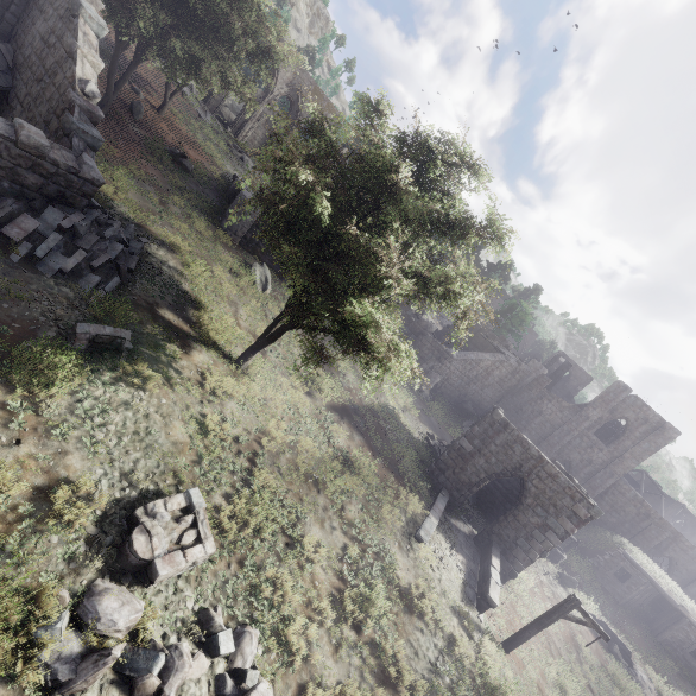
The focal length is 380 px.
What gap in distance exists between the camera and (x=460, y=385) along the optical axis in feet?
114

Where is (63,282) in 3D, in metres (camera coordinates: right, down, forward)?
(-7.68, -1.77, 10.05)

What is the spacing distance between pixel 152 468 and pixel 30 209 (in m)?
7.94

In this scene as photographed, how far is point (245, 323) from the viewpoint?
54.2 feet

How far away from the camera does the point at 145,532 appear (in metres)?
6.67

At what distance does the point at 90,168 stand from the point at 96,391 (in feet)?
21.4

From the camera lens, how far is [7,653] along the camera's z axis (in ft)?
15.7

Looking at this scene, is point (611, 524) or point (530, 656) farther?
point (611, 524)

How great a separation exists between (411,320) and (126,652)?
113ft

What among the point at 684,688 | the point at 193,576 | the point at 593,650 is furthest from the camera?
the point at 684,688

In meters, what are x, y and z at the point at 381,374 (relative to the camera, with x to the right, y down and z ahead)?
(0.78, 0.64, 8.92)

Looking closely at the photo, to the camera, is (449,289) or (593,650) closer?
(449,289)

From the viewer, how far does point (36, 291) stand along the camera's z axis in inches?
360

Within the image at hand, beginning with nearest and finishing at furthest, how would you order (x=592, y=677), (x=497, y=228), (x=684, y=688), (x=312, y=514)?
(x=497, y=228), (x=312, y=514), (x=592, y=677), (x=684, y=688)

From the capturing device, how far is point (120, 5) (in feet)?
49.2

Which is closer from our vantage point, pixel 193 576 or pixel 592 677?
pixel 193 576

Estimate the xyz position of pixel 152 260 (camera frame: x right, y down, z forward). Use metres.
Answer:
(-7.22, -3.21, 13.86)

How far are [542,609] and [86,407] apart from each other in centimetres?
2318

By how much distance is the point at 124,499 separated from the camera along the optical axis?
7265mm

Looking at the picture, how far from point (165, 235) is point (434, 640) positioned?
17.3m

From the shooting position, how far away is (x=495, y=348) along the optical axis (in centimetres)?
3755

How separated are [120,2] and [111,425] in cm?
1656

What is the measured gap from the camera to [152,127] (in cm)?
2275
